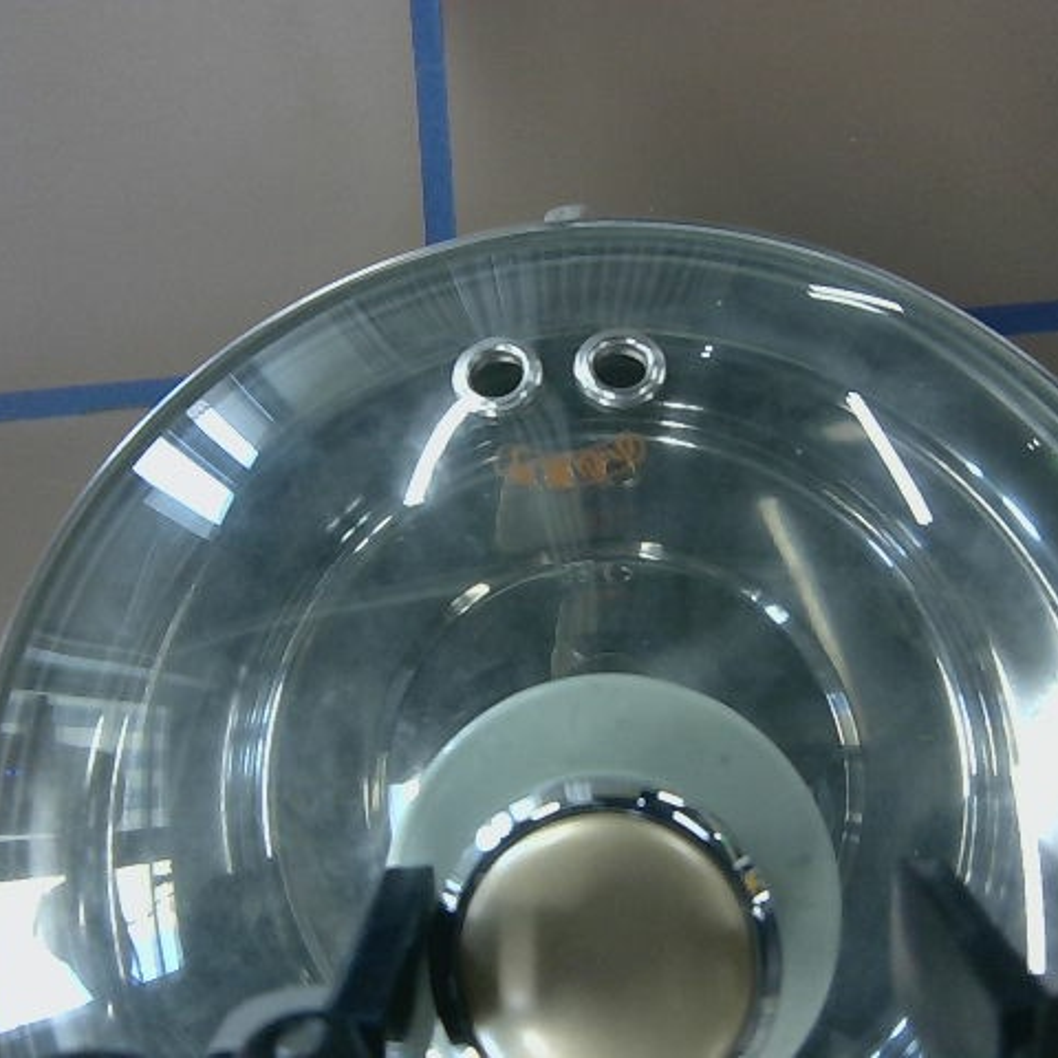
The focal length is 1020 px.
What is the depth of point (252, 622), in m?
0.20
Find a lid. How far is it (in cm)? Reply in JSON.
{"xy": [823, 552], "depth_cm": 19.6}
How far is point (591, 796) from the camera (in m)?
0.14
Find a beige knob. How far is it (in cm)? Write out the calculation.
Location: (607, 942)
Endpoints: (461, 934), (752, 934)
Span in the image = 752 − 461 = 291 px
Real span ≈ 3.9 cm
Distance = focal length × real span ÷ span in the image = 1020 × 3.9 ÷ 291 = 13.7 cm
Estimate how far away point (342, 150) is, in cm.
33.9
